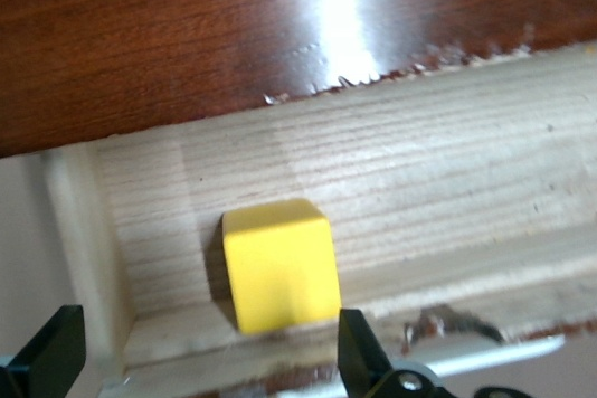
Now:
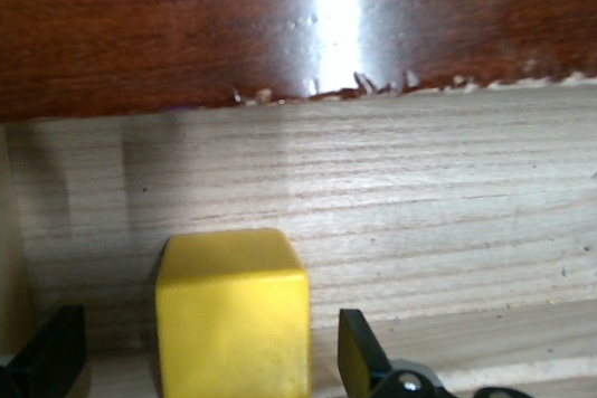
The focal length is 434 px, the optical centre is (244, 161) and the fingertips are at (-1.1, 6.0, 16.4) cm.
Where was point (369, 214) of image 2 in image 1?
[373, 178]
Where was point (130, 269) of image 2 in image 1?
[196, 241]
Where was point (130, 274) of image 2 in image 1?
[197, 244]
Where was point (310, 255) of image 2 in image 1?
[331, 215]
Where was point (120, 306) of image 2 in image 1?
[192, 270]
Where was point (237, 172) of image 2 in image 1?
[268, 158]
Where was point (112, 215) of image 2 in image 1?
[179, 201]
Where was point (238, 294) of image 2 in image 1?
[282, 238]
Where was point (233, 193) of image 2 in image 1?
[267, 174]
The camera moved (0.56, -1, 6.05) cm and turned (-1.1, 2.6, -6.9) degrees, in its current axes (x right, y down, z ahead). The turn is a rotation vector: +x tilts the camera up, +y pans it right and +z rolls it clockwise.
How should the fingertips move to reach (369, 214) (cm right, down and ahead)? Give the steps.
In image 1: (373, 178)
Lens distortion: small
Corrected for the turn = (373, 178) rotated by (1.1, -2.6, 6.9) degrees = (349, 184)
Parallax in y = 184 - 214 = -30 px
Pixels from centre = 184 - 161 = 23 px
Depth = (focal length * move down - pixels from centre * move ahead) / parallax = (434 * (-1) - 23 * 6.05) / (-30) = (-434 - 139.15) / (-30) = -573.15 / (-30) = 19.1 cm
Right of the camera = (x - centre x) * depth / focal length = (369 - 244) * 19.1 / 434 = 5.5 cm
Down from the camera = (y - centre y) * depth / focal length = (214 - 161) * 19.1 / 434 = 2.3 cm
Offset = (right, down, depth) - fingertips = (5.5, 2.3, 19.1) - (-1.1, 6.0, 16.4) = (6.6, -3.7, 2.7) cm
Between the fingers? no
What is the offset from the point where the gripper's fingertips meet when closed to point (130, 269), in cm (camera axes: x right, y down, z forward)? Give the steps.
In image 1: (196, 241)
Lens distortion: small
Corrected for the turn = (196, 241) rotated by (1.1, -2.6, 6.9) degrees = (167, 225)
Parallax in y = 225 - 269 = -44 px
Pixels from centre = 225 - 161 = 64 px
Depth = (focal length * move down - pixels from centre * move ahead) / parallax = (434 * (-1) - 64 * 6.05) / (-44) = (-434 - 387.2) / (-44) = -821.2 / (-44) = 18.7 cm
Right of the camera = (x - centre x) * depth / focal length = (130 - 244) * 18.7 / 434 = -4.9 cm
Down from the camera = (y - centre y) * depth / focal length = (269 - 161) * 18.7 / 434 = 4.7 cm
Offset = (right, down, depth) - fingertips = (-4.9, 4.7, 18.7) - (-1.1, 6.0, 16.4) = (-3.8, -1.3, 2.3) cm
Between the fingers? no
